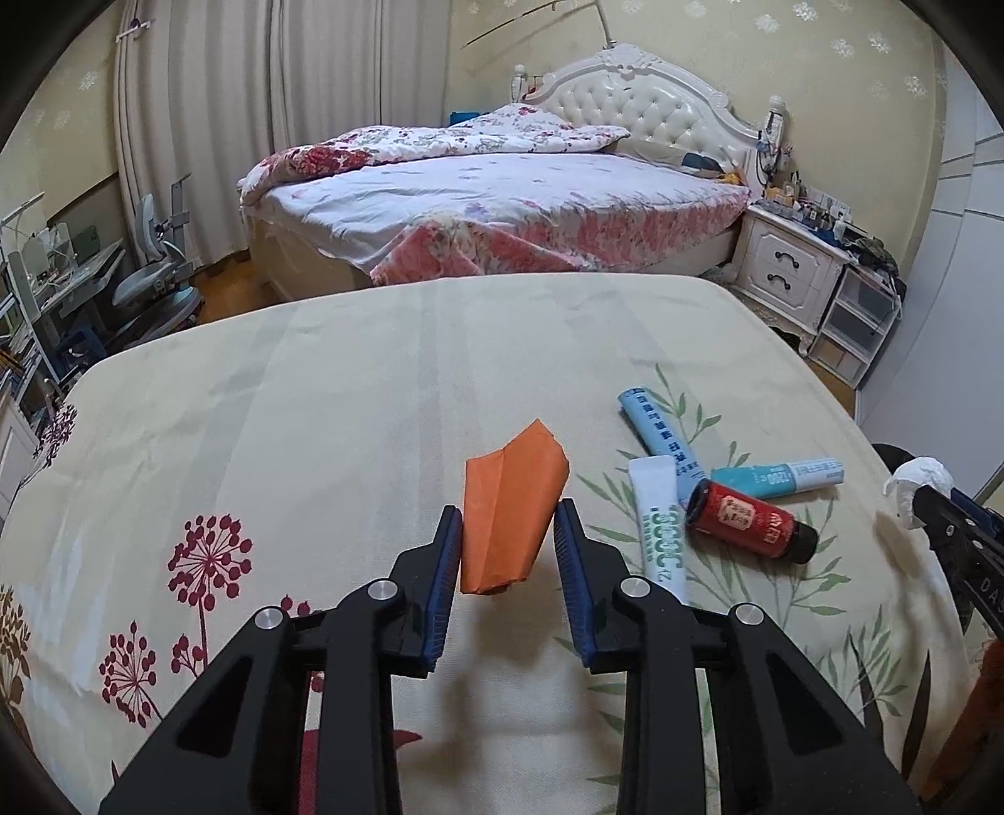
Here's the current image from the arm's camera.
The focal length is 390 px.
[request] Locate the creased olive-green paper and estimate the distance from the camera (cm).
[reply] I'd need a view that shows the creased olive-green paper, and this one doesn't.
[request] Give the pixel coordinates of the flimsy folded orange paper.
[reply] column 512, row 517
